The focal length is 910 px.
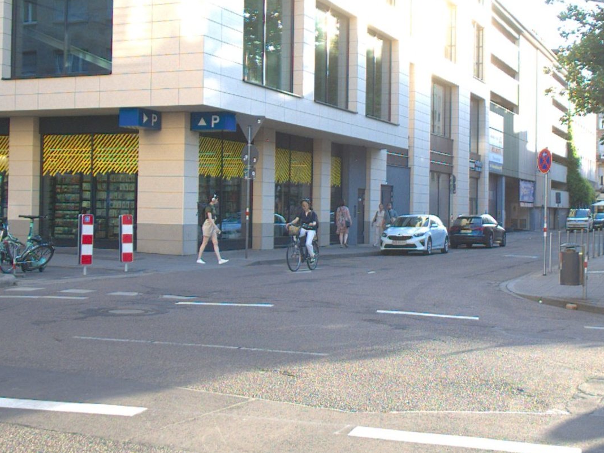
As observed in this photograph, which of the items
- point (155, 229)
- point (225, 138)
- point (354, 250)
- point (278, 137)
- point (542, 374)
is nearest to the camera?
point (542, 374)

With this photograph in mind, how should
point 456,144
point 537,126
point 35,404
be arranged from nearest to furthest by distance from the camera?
point 35,404 < point 456,144 < point 537,126

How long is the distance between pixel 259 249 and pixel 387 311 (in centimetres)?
1540

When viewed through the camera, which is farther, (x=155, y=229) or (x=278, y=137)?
(x=278, y=137)

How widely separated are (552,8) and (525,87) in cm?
5049

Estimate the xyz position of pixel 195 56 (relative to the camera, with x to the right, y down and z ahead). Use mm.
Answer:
(-2760, -4198, 23573)

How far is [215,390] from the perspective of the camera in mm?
7746

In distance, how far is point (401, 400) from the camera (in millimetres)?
7447

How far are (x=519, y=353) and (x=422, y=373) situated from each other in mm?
1920

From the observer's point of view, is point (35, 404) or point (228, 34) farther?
point (228, 34)

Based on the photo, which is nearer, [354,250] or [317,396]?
[317,396]

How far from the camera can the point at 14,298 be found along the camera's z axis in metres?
15.3

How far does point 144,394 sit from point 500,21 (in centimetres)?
5915

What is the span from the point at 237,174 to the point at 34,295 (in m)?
13.4

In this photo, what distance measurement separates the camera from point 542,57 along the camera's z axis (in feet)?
252

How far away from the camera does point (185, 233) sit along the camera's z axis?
25.3m

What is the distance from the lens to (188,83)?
2367 cm

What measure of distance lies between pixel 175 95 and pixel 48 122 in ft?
17.8

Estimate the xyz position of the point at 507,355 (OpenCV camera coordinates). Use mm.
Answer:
(2208, 1320, 9830)

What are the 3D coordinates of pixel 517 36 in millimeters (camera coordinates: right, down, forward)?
(16192, -13632, 67838)

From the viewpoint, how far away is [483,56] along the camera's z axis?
2266 inches

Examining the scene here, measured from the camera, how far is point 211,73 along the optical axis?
23.7 meters

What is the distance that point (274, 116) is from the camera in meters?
27.1
